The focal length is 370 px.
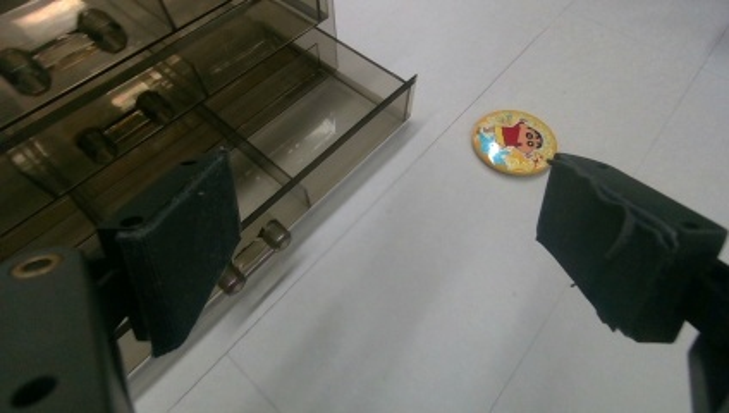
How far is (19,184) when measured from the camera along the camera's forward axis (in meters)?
0.130

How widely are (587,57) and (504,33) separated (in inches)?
2.15

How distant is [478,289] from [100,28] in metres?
0.168

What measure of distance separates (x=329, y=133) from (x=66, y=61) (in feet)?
0.386

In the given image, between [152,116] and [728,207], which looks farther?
[728,207]

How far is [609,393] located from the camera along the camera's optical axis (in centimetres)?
14.5

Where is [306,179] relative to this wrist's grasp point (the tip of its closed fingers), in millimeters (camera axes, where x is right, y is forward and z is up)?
(-29, 51, 7)

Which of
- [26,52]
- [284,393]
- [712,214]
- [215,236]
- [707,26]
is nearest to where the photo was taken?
[215,236]

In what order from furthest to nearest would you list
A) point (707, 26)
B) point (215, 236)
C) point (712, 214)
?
point (707, 26)
point (712, 214)
point (215, 236)

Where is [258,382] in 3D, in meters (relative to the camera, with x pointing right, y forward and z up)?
(-0.042, 0.146, -0.069)

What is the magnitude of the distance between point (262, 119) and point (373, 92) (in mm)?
65

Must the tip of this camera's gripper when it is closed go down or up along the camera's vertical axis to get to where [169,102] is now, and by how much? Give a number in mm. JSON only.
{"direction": "up", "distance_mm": 39}

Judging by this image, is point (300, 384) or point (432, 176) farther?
point (432, 176)

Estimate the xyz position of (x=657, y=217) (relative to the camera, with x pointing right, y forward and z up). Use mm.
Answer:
(51, 64, -2)

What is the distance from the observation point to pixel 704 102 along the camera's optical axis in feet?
0.725

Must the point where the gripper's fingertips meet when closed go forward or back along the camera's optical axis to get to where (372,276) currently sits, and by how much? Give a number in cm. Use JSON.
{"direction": "forward", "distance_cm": 6.0}

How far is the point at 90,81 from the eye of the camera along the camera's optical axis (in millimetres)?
123

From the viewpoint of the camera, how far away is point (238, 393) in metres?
0.144

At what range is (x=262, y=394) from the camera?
0.472 feet

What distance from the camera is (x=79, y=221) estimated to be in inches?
6.99

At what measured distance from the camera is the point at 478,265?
0.555 ft

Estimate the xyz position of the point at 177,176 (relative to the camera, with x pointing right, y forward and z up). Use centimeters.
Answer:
(-4.0, 8.1, 0.7)

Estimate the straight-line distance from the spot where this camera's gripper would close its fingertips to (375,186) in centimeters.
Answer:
8.3

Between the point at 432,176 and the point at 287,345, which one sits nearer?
the point at 287,345

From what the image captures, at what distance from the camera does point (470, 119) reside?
212 millimetres

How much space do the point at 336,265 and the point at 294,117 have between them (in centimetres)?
9.2

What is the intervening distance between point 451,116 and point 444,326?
118 millimetres
